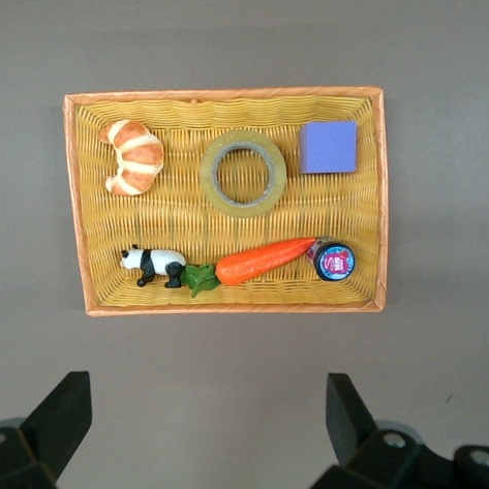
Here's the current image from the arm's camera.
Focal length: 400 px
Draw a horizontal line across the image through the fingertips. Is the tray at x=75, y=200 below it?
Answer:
nope
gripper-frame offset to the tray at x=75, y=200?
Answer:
left: 19.1 centimetres, up: 8.9 centimetres, forward: 35.3 centimetres
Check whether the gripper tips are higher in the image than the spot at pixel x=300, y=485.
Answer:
yep
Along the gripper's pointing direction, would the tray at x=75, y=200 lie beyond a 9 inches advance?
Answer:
yep
